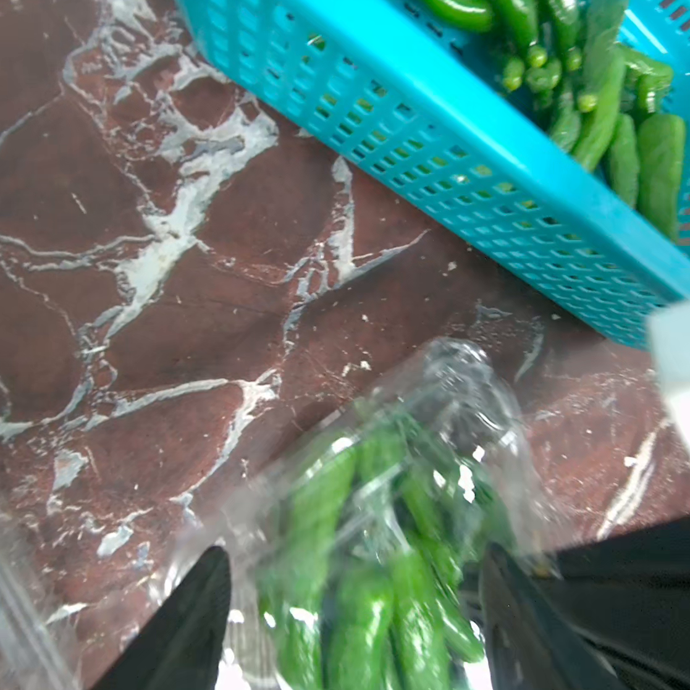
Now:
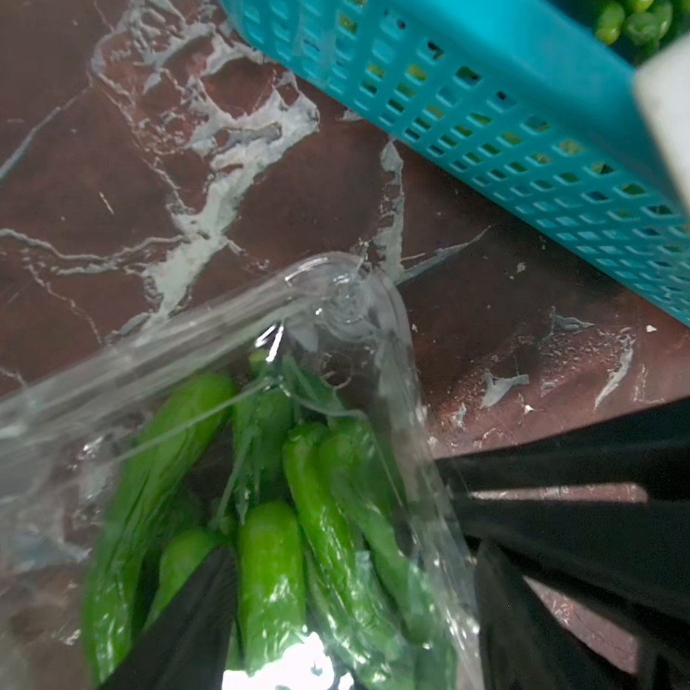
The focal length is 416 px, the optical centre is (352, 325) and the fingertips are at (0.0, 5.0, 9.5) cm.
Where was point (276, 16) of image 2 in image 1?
[243, 48]
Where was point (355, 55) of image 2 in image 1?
[312, 86]
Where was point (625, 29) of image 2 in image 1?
[525, 79]
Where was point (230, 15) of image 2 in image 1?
[197, 39]
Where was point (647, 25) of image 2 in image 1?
[541, 77]
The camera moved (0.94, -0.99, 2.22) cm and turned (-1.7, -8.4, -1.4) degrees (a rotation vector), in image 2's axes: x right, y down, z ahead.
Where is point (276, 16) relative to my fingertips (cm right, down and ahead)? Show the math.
Same point in image 1: (243, 48)
Lens distortion: small
Without the rotation = (243, 48) rotated by (1.7, 8.4, 1.4) degrees = (311, 36)
Parallax in x = 311 - 276 = 35 px
Pixels from centre = 311 - 352 = -41 px
Depth = (focal length · move right - pixels from centre · move ahead) / parallax = (416 · 0.94 - (-41) · 2.22) / 35 = (391.04 - (-91.02)) / 35 = 482.06 / 35 = 13.8 cm
Right of the camera ≈ -2.5 cm
Down from the camera ≈ -9.6 cm
Offset = (right, down, depth) - fingertips = (-2.5, -9.6, 13.8) - (0.0, 5.0, 9.5) = (-2.5, -14.6, 4.3) cm
Between the fingers? no
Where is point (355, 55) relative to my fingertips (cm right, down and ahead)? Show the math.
Same point in image 1: (312, 86)
Lens distortion: small
Without the rotation = (312, 86) rotated by (1.7, 8.4, 1.4) degrees = (379, 70)
Parallax in x = 379 - 355 = 24 px
Pixels from centre = 379 - 352 = 27 px
Depth = (focal length · move right - pixels from centre · move ahead) / parallax = (416 · 0.94 - 27 · 2.22) / 24 = (391.04 - 59.94) / 24 = 331.1 / 24 = 13.8 cm
Right of the camera ≈ 0.1 cm
Down from the camera ≈ -8.4 cm
Offset = (right, down, depth) - fingertips = (0.1, -8.4, 13.8) - (0.0, 5.0, 9.5) = (0.1, -13.4, 4.3) cm
Between the fingers? no
